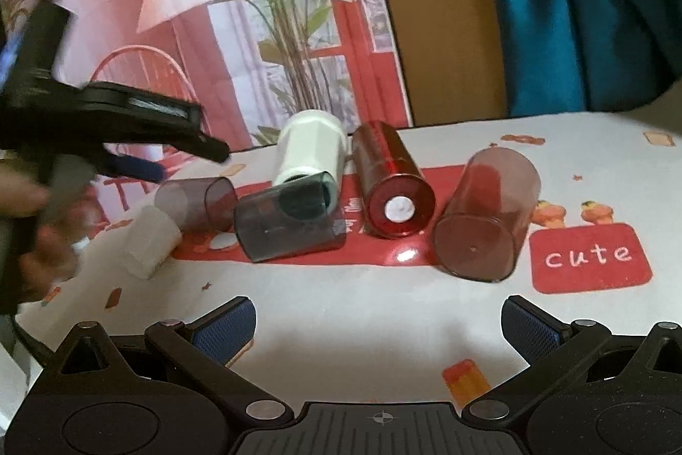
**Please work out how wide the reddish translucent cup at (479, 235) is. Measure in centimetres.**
That'd be about 6.0cm.

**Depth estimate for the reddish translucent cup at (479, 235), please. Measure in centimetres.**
Its depth is about 24.7cm.

